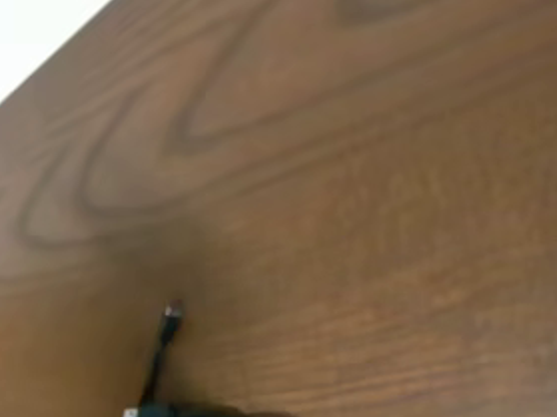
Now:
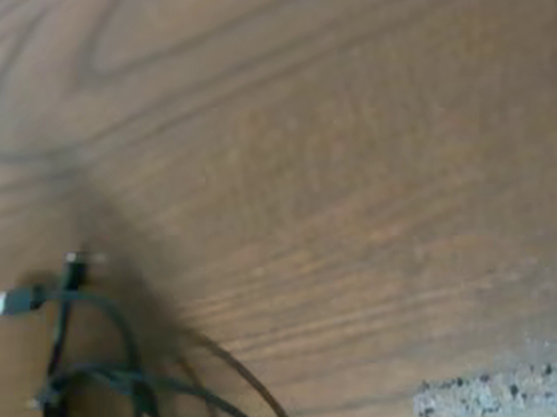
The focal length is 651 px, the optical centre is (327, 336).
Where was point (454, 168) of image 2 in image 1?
[514, 241]
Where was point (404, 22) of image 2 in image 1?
[471, 107]
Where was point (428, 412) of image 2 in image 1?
out of view
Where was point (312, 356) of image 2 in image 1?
[373, 409]
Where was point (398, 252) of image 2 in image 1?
[458, 316]
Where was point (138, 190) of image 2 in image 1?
[220, 246]
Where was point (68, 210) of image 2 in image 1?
[155, 261]
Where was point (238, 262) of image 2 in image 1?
[308, 317]
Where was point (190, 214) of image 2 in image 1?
[266, 271]
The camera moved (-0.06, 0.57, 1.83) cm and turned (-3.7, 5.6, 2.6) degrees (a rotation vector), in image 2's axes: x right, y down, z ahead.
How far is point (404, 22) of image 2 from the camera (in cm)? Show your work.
Same point in image 1: (471, 107)
Lens distortion: small
Corrected for the turn = (471, 107) rotated by (3.7, -5.6, -2.6) degrees = (397, 58)
Shift in y = 58 − 22 = 36 px
Pixels from centre = 58 − 336 = -278 px
Depth = (focal length × move down − pixels from centre × move ahead) / shift = (651 × 0.57 − (-278) × 1.83) / 36 = (371.07 − (-508.74)) / 36 = 879.81 / 36 = 24.4 cm
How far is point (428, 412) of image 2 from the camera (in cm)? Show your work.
Same point in image 1: out of view, so can't triangulate
Depth ≈ 26.7 cm
